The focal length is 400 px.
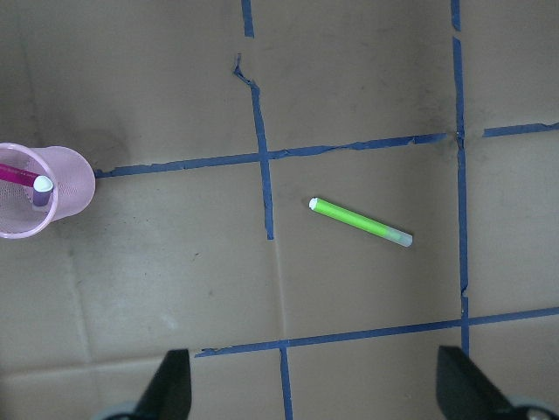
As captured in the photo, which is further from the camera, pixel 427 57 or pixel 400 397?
pixel 400 397

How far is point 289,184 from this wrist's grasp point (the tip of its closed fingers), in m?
0.336

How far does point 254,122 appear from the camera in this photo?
0.471m

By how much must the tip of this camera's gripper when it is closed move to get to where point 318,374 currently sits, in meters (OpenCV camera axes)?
(0.033, 0.158, 0.366)

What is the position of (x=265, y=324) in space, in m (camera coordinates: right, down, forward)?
(-0.025, 0.148, 0.511)

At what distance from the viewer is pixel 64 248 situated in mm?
484

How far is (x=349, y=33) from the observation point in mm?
459

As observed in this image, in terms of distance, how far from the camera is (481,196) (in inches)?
19.58

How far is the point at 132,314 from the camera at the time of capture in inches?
19.73

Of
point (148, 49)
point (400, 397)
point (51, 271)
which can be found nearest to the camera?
point (148, 49)

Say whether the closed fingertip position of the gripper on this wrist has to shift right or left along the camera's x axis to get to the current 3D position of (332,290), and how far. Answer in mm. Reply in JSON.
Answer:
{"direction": "right", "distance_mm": 49}

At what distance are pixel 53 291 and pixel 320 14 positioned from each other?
1.495 ft

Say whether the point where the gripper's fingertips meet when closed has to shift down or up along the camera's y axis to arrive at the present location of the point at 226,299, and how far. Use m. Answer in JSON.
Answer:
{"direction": "down", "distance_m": 0.055}

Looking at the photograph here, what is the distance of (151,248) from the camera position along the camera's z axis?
1.604 ft

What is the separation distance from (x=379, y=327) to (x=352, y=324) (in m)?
0.036

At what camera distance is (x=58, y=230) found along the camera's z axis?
1.575 feet

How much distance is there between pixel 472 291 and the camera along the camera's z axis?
1.696ft

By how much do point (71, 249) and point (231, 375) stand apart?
0.833 feet

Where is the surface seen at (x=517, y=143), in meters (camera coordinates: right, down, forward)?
(0.282, -0.078, 0.488)

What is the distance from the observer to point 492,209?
0.500m

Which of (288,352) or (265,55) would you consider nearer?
(265,55)

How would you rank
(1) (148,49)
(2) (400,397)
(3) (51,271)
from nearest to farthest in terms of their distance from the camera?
(1) (148,49) < (3) (51,271) < (2) (400,397)

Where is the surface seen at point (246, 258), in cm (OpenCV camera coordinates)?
(-4.6, 6.3, 49.6)

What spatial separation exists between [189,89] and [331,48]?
0.168 metres

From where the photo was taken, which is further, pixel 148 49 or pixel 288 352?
pixel 288 352

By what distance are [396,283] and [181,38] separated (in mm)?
390

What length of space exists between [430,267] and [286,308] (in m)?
0.189
